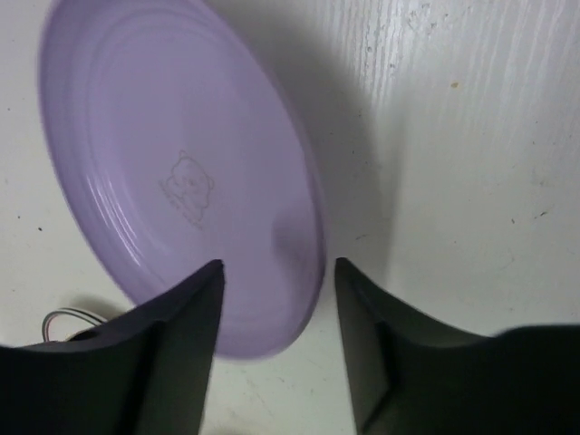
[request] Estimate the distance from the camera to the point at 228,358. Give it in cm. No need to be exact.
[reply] Approximately 22cm.
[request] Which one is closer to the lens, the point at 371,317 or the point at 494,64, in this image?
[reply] the point at 371,317
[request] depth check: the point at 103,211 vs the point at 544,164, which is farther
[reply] The point at 103,211, by depth.
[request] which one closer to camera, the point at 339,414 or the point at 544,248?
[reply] Pretty sure it's the point at 544,248.
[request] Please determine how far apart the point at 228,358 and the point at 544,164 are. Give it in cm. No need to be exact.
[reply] That's roughly 19cm.
